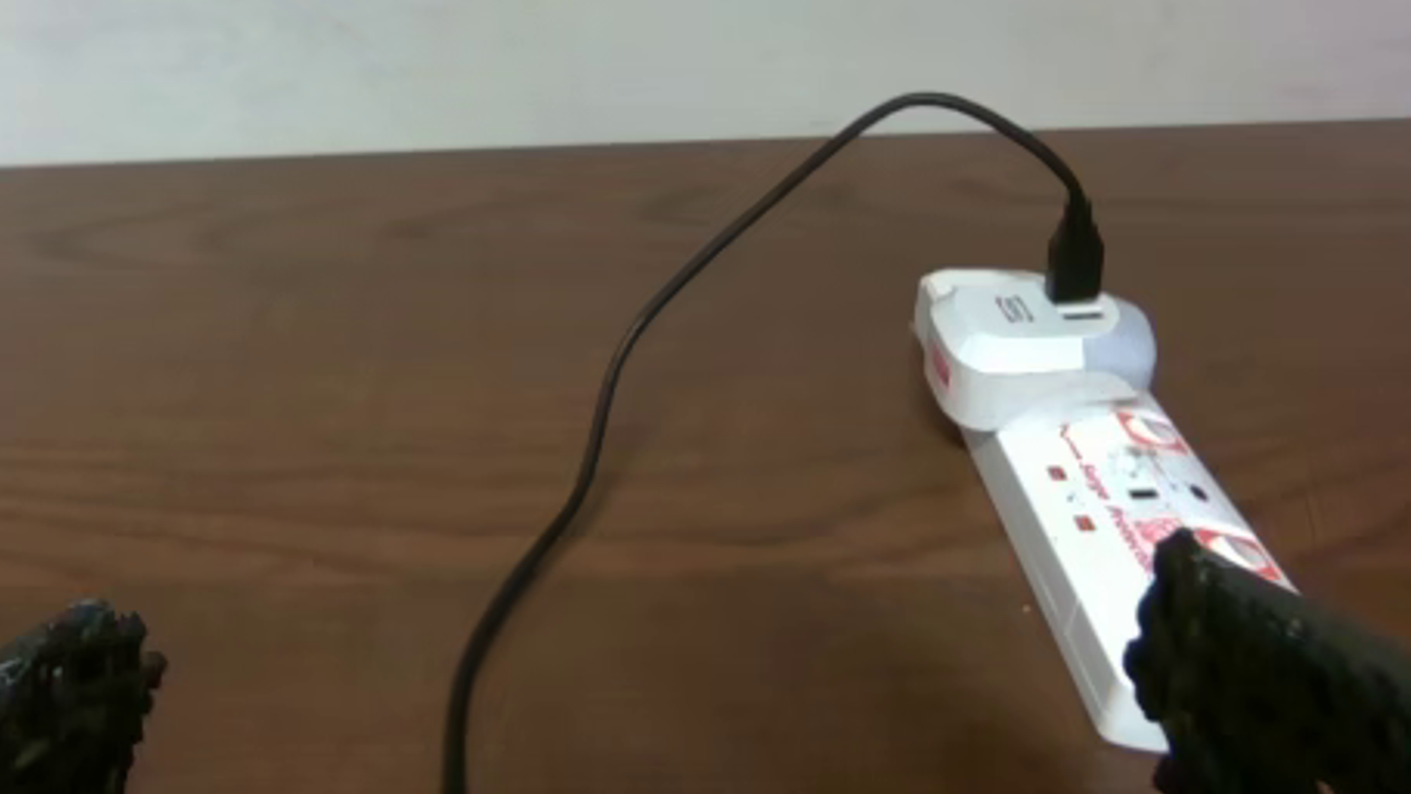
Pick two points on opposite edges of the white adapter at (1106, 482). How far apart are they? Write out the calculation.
Physical size: about 6.7 cm
Edges: (1004, 532), (1186, 444)
Size in pixels = sqrt((1186 - 1004)^2 + (532 - 444)^2) = 202 px
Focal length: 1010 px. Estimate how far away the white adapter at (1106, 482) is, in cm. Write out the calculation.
Depth = focal length * physical size / size in pixels = 1010 * 6.7 / 202 = 33.5 cm
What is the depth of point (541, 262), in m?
0.502
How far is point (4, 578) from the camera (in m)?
0.334
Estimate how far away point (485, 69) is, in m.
0.602
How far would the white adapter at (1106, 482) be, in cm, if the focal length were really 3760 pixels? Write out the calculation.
Depth = focal length * physical size / size in pixels = 3760 * 6.7 / 202 = 124.7 cm
